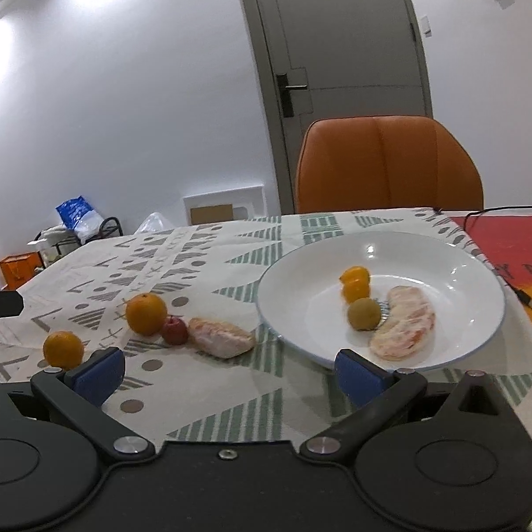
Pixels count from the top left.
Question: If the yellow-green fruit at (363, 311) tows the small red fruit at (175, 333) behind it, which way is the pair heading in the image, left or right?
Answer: right

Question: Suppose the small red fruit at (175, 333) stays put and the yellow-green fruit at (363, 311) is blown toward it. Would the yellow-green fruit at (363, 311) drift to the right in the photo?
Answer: no

